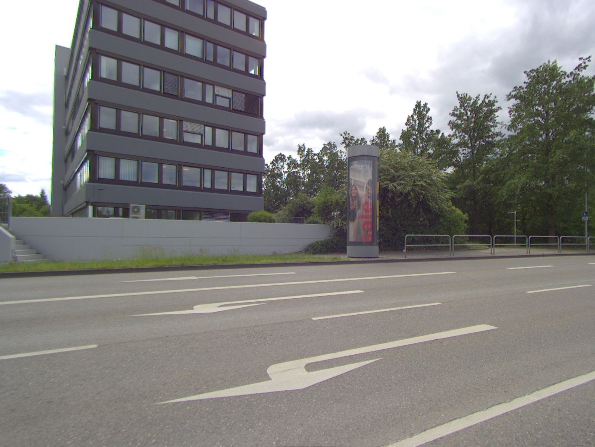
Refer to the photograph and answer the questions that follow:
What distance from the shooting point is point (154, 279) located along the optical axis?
891 centimetres

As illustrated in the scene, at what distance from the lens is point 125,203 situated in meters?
26.5

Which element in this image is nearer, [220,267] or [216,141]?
[220,267]

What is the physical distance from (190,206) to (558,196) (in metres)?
30.1

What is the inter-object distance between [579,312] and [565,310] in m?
0.21

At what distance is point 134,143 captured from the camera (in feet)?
88.0

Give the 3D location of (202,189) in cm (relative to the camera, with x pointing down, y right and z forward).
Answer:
(-265, -756, 2972)

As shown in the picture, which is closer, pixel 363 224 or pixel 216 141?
pixel 363 224

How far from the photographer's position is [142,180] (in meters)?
27.3

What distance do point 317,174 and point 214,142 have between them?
30.7 metres

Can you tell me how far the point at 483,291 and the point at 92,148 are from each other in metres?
25.9

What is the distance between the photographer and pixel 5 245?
14525 millimetres

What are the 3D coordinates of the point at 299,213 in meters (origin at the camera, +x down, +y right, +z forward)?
(-0.79, 0.16, 29.87)

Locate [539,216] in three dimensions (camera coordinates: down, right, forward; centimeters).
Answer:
(-59, 2031, 2984)

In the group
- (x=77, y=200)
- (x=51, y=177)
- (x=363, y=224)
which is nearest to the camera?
(x=363, y=224)

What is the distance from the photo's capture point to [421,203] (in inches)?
850

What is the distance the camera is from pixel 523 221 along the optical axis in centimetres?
3679

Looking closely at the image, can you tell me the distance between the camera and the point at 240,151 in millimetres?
31744

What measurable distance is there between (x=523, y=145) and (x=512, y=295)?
2769 cm

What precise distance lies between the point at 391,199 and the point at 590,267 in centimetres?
1006

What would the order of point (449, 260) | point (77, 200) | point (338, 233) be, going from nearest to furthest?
1. point (449, 260)
2. point (338, 233)
3. point (77, 200)

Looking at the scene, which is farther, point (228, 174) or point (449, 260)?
point (228, 174)

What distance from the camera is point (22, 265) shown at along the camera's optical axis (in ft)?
32.6
